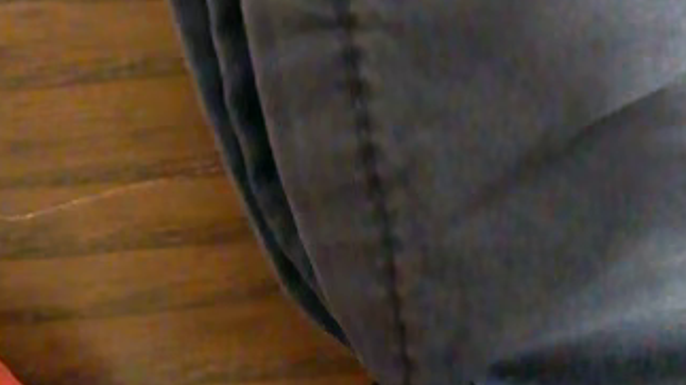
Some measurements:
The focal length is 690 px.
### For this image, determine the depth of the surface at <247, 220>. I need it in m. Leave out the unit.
0.093

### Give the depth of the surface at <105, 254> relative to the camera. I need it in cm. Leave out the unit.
9.3

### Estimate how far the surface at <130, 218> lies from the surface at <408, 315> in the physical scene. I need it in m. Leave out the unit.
0.039

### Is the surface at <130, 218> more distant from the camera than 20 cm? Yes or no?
no

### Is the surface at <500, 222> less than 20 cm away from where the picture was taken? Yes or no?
yes

